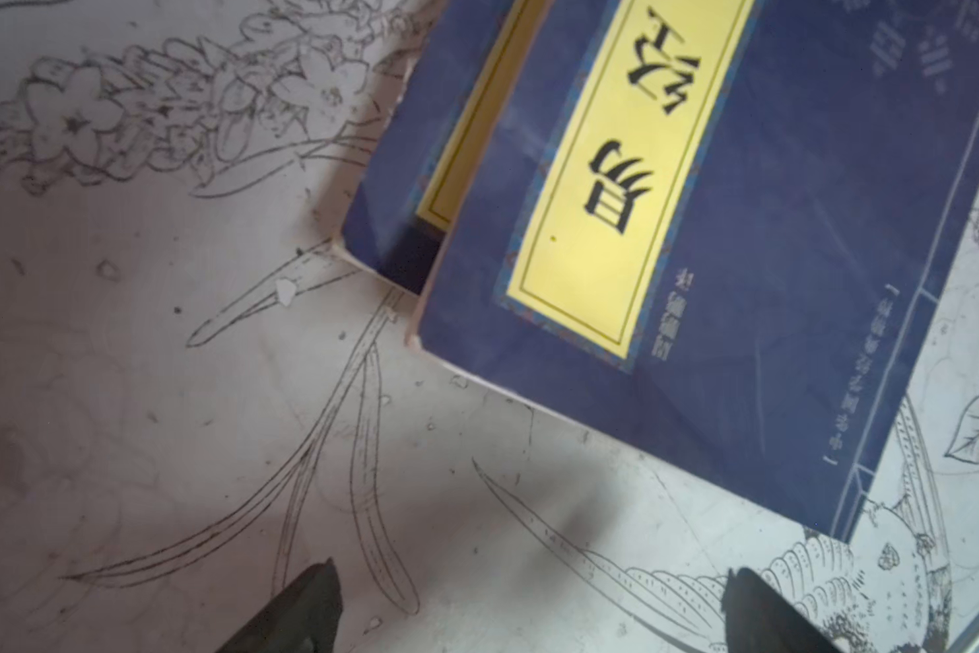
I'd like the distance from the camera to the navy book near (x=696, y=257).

It's 4.0 in away.

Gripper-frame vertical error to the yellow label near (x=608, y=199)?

You'd move 2.8 in up.

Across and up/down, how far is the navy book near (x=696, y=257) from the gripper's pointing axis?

Move the gripper 1.6 in to the right and 2.3 in up.

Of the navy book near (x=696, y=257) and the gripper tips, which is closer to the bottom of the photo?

The gripper tips are closer to the bottom edge than the navy book near (x=696, y=257).

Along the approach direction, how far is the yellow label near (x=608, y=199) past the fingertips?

1.4 in or so.

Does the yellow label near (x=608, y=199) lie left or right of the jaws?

Right!

